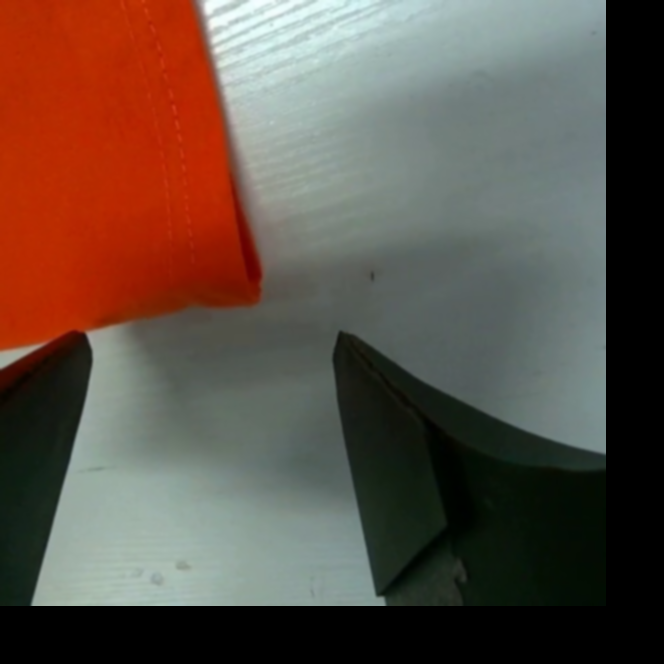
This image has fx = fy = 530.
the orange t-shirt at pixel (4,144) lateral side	left
